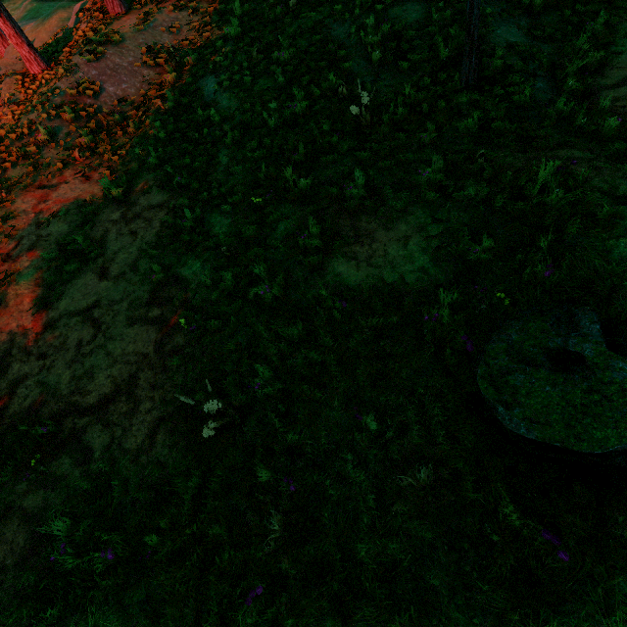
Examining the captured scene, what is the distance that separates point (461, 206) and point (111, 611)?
6228 millimetres

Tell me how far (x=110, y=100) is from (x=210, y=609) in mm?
13851

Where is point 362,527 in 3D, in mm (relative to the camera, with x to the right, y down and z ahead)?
(494, 2138, 3131)

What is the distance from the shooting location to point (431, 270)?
4.10m

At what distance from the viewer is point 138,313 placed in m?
5.71

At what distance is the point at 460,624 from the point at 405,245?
3.92m

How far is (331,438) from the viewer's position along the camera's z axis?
360 cm

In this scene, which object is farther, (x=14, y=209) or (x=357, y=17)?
(x=14, y=209)

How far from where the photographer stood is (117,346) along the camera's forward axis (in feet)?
17.7

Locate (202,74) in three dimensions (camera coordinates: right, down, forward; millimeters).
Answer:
(-3389, -7271, 9555)

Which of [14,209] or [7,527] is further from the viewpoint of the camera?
[14,209]

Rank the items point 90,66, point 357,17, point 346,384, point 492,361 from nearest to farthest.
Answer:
point 492,361, point 346,384, point 357,17, point 90,66

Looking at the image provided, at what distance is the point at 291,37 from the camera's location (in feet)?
26.7

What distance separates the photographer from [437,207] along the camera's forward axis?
4.49 metres

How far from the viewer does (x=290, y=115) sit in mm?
6656

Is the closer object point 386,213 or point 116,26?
point 386,213

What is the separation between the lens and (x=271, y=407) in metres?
4.04

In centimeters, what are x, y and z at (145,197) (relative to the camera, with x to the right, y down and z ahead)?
(-417, -288, 779)

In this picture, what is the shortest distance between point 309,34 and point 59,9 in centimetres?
2041

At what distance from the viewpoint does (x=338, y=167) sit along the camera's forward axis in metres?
5.81

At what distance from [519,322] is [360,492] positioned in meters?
2.40

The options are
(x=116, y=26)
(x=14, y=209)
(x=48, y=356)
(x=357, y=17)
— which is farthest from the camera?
(x=116, y=26)

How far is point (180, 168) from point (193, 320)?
4950 millimetres
